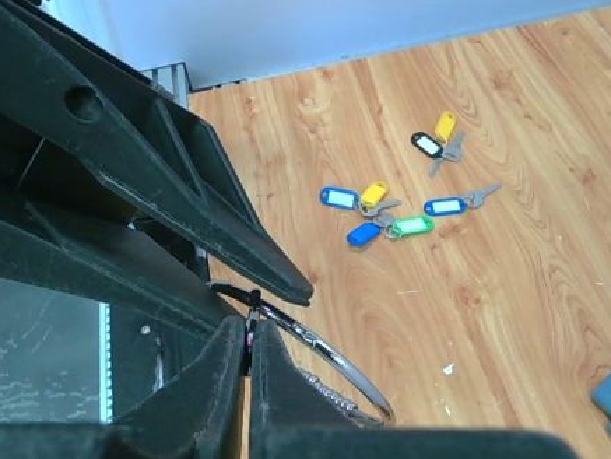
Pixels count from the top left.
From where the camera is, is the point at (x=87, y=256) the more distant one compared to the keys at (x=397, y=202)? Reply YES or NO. NO
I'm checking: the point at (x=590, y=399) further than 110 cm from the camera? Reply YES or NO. NO
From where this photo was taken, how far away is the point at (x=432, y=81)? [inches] That's 30.8 in.
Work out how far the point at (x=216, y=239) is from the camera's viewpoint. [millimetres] Somewhere near 148 mm.
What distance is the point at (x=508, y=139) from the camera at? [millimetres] Approximately 714 mm.
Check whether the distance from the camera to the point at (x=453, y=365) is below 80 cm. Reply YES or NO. YES
